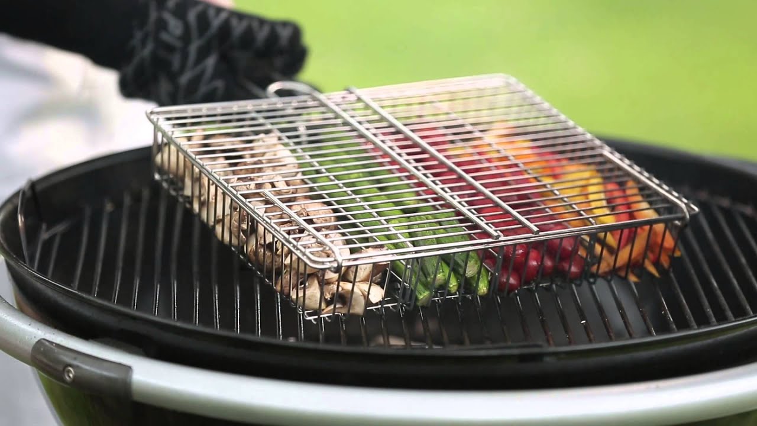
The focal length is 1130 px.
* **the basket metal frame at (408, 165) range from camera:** 779 millimetres
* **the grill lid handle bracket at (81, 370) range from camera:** 655 millimetres
